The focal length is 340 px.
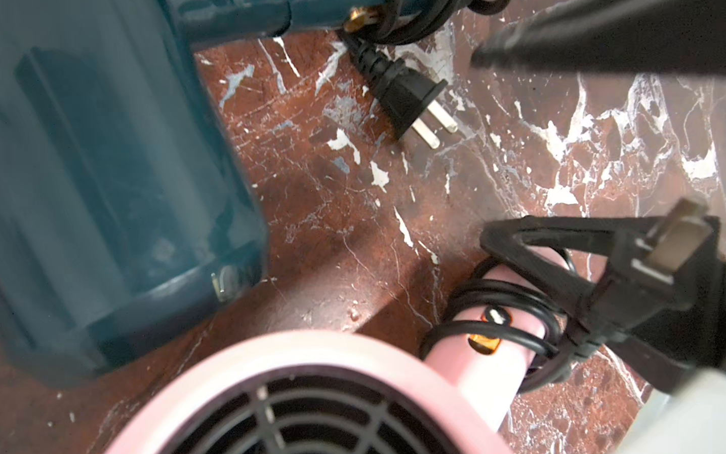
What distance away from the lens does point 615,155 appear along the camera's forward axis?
0.27 m

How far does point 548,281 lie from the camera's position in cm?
14.0

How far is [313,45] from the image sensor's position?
0.503 feet

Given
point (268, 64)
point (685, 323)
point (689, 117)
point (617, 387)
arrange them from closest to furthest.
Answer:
1. point (685, 323)
2. point (268, 64)
3. point (617, 387)
4. point (689, 117)

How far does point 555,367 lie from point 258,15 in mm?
161

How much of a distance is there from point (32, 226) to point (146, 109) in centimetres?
2.9

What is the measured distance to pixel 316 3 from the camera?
0.12 m

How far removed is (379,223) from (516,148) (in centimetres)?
10.5

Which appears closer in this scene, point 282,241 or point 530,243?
point 282,241

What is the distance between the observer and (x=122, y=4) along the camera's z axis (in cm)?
6.6

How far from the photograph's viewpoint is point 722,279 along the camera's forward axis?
12.4 centimetres

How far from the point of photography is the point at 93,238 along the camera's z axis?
58 millimetres

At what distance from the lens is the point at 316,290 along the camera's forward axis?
0.14 m

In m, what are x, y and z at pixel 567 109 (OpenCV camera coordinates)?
(0.129, -0.069, 0.243)

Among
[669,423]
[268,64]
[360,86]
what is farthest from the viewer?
[360,86]

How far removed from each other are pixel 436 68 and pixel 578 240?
0.10 m

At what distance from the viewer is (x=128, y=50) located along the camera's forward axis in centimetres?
6.6

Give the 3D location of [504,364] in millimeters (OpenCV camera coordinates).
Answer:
(52, 49, 132)

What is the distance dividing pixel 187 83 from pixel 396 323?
4.84 inches

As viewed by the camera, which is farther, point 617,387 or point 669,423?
point 617,387

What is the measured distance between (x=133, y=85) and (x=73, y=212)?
0.086 feet

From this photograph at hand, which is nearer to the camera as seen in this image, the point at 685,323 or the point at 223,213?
the point at 223,213

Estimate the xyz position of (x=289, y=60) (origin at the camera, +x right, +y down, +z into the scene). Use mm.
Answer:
(-32, -65, 146)
